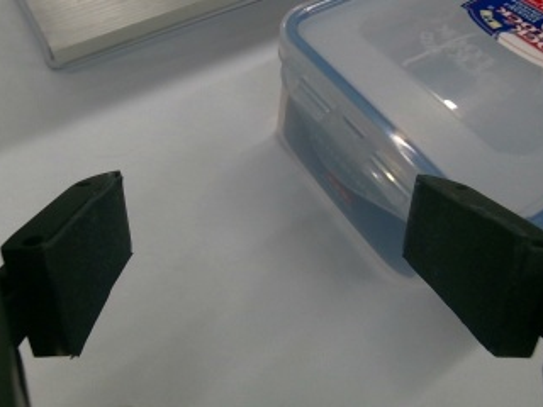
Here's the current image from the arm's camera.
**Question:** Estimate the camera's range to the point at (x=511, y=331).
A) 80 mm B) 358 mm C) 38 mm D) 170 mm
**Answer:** A

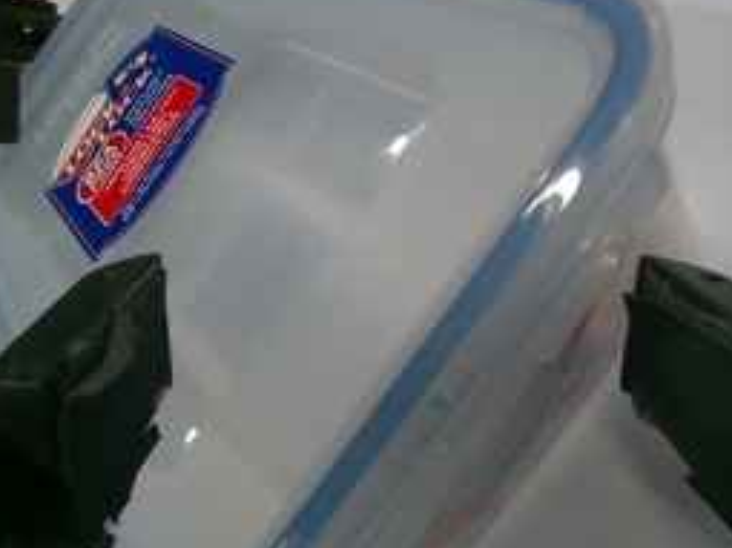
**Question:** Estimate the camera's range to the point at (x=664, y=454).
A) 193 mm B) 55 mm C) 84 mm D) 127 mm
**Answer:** D

